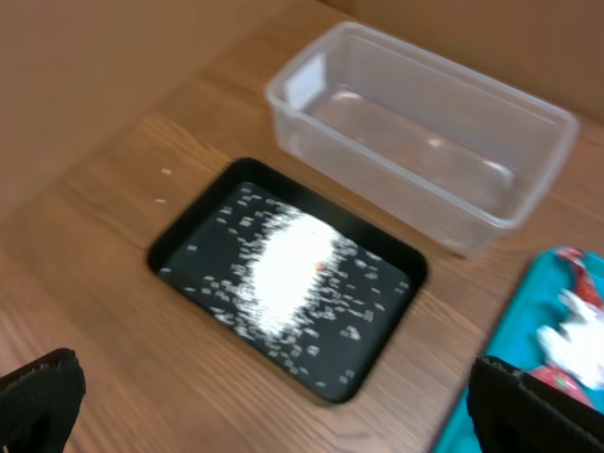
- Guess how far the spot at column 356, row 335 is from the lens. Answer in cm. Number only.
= 43.7
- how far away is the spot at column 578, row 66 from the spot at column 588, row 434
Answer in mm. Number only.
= 643
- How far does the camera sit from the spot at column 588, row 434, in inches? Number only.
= 2.5
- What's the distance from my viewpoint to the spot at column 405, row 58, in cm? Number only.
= 53.3
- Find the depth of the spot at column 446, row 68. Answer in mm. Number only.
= 510
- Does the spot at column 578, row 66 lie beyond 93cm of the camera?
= no
